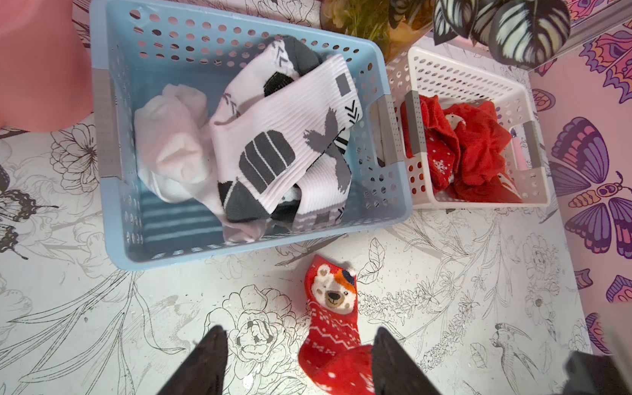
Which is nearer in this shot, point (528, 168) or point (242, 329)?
point (242, 329)

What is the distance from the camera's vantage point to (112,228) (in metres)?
0.171

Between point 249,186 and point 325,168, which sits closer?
point 249,186

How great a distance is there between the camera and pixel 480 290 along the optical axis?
46.4 centimetres

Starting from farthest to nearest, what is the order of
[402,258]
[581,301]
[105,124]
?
1. [581,301]
2. [402,258]
3. [105,124]

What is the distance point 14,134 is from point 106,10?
13.8 cm

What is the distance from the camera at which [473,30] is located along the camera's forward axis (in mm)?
260

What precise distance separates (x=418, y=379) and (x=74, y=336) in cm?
28.9

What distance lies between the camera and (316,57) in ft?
0.935

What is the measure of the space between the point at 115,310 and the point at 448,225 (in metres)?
0.478

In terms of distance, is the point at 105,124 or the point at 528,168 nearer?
the point at 105,124

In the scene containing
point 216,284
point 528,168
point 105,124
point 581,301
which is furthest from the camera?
point 581,301

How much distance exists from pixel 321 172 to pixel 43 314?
0.918 feet

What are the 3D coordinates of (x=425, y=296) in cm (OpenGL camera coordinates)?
(16.7, -14.3, -40.4)

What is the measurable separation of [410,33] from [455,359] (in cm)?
45.5

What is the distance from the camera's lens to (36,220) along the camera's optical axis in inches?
8.37

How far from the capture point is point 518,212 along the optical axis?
56.0 centimetres

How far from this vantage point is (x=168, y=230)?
0.257 m

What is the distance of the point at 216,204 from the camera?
23.9 centimetres

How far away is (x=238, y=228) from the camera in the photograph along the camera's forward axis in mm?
243

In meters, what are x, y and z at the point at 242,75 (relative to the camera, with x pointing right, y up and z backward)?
(-0.068, 0.104, -0.229)

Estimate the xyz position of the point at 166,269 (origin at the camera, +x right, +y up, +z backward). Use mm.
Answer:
(-153, -69, -253)

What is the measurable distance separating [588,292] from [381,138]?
27.00 inches
